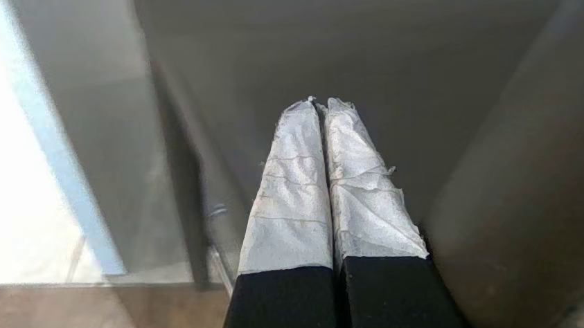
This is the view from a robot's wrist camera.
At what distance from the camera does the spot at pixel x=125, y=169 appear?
800 millimetres
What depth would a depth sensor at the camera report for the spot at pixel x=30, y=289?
793 millimetres
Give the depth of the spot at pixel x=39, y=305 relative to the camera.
777 millimetres
